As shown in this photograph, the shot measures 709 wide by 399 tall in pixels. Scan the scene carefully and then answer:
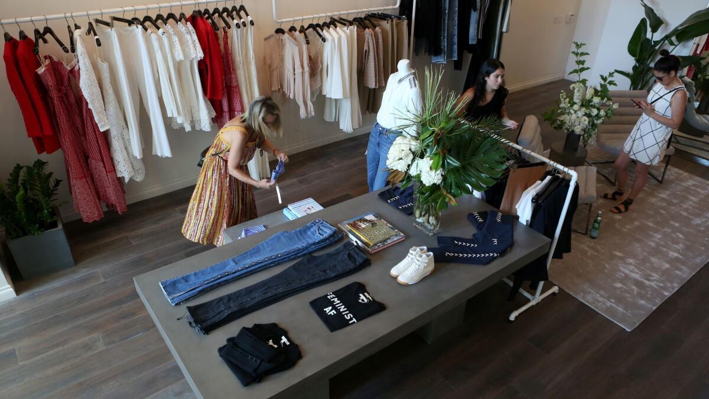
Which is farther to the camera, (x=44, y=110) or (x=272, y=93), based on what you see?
(x=272, y=93)

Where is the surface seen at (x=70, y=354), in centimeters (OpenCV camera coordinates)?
(-159, 87, 259)

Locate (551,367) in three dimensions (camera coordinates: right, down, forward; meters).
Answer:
(1.10, 0.94, 2.58)

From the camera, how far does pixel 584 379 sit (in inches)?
99.3

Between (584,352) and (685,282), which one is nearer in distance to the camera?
(584,352)

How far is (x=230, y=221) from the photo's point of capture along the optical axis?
3.10 metres

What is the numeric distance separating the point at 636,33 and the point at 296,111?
4414mm

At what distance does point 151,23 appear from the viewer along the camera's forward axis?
3318 mm

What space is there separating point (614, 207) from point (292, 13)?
11.0ft

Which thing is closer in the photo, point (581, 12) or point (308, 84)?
point (308, 84)

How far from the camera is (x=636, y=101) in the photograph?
13.8ft

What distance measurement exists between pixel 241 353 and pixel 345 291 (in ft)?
1.68

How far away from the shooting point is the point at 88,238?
139 inches

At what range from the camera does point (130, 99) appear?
10.5ft

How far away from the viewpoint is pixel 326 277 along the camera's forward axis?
6.68 feet

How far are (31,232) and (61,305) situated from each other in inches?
20.6

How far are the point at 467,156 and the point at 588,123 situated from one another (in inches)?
88.3

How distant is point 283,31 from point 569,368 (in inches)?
130

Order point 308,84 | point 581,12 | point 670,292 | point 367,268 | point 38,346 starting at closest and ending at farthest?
point 367,268 → point 38,346 → point 670,292 → point 308,84 → point 581,12

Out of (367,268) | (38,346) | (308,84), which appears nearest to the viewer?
(367,268)

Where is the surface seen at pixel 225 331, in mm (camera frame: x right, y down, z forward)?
(-500, 513, 1789)

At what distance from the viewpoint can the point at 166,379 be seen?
246 cm

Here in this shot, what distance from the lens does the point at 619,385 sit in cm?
249
